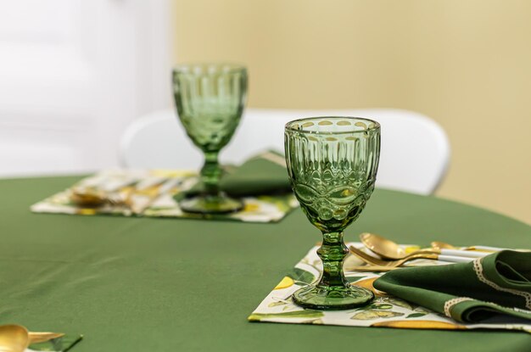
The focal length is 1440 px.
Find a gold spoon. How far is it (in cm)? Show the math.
Pixel: (399, 252)
Edge pixels: (361, 242), (483, 255)
Apparent size = sqrt((483 - 361)^2 + (255 - 242)^2) = 123 px
True size: about 11.4 cm
Distance = focal length * true size / apparent size = 1440 * 11.4 / 123 = 133.5 cm
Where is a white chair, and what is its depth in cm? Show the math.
Pixel: (265, 131)
Edge pixels: (123, 139), (449, 149)
Apparent size = sqrt((449 - 123)^2 + (149 - 139)^2) = 326 px
True size: about 47.2 cm
Distance = focal length * true size / apparent size = 1440 * 47.2 / 326 = 208.5 cm
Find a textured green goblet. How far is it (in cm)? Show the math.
Pixel: (332, 195)
Edge pixels: (332, 117), (332, 309)
Apparent size = 309 - 117 = 192 px
True size: about 16.2 cm
Distance = focal length * true size / apparent size = 1440 * 16.2 / 192 = 121.5 cm
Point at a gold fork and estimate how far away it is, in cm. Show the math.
Pixel: (391, 262)
Edge pixels: (350, 251), (438, 258)
Apparent size = sqrt((438 - 350)^2 + (258 - 251)^2) = 88 px
True size: about 8.1 cm
Distance = focal length * true size / apparent size = 1440 * 8.1 / 88 = 132.5 cm
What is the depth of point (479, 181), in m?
2.807
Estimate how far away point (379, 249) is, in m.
1.335
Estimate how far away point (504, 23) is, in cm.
271.2
